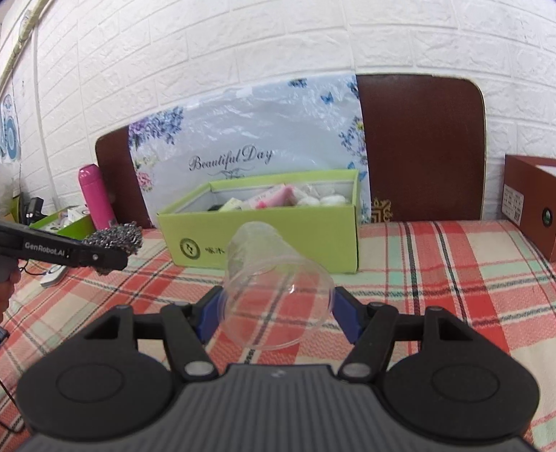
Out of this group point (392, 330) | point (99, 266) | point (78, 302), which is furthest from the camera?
point (78, 302)

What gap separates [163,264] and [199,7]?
0.493m

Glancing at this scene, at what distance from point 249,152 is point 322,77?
17.8 cm

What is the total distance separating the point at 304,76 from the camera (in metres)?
0.397

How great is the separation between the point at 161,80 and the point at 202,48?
11.8 centimetres

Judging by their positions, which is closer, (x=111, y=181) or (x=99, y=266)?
(x=99, y=266)

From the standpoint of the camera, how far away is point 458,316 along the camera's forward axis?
212mm

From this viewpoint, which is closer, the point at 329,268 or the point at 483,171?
the point at 329,268

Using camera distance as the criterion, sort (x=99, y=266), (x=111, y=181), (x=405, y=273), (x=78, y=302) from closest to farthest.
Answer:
(x=99, y=266)
(x=405, y=273)
(x=78, y=302)
(x=111, y=181)

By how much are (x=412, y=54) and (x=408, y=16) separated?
72 mm

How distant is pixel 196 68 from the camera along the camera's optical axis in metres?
0.439

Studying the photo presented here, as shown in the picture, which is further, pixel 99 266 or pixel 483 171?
pixel 483 171

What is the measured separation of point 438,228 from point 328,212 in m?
0.207

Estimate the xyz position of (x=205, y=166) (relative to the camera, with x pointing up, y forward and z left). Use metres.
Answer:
(0.114, 0.490, 0.139)

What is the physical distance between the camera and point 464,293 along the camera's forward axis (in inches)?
9.30

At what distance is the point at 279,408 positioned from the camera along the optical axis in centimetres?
4.4

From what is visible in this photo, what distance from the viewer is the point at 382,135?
38.0 centimetres

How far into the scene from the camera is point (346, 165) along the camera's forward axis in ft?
1.357

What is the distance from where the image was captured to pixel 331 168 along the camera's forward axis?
424 millimetres

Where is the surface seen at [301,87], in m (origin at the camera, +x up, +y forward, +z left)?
(0.220, 0.386, -0.038)

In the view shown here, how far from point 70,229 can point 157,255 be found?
1.052ft

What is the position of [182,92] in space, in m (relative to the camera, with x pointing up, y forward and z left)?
(0.268, 0.467, 0.191)

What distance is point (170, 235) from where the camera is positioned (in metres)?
0.374
